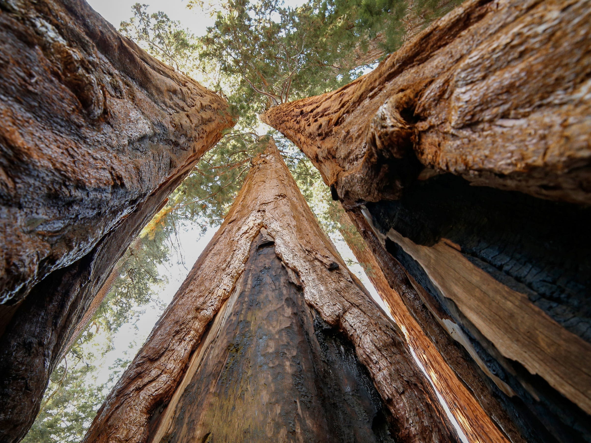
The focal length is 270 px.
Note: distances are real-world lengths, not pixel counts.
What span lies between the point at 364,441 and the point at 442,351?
129 centimetres

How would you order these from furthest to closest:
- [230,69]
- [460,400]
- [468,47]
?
[230,69] → [460,400] → [468,47]

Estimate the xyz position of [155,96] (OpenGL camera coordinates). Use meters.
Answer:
(-1.33, 1.17, -2.46)

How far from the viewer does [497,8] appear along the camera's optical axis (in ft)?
3.68

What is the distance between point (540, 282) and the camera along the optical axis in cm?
116

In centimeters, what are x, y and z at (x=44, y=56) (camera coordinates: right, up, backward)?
(-115, 76, -116)

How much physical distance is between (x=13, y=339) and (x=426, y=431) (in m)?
2.38

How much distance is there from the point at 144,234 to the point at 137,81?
749 cm

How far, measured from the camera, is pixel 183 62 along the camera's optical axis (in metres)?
7.59

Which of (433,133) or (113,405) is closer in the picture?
(433,133)

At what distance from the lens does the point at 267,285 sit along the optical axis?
2.14m

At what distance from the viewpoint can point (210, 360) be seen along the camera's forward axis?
164cm

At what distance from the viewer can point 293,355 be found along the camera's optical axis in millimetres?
1577

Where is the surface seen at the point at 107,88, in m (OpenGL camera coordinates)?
(-1.19, 0.83, -1.62)

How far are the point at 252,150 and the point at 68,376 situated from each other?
393 inches

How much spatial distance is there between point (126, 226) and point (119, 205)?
116 cm

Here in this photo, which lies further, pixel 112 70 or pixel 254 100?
pixel 254 100

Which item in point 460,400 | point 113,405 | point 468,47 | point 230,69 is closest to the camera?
point 468,47

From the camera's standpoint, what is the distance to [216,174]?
747 centimetres

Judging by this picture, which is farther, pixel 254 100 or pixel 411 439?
pixel 254 100

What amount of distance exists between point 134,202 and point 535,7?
7.64 feet

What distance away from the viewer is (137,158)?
183cm

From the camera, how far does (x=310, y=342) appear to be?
1705mm
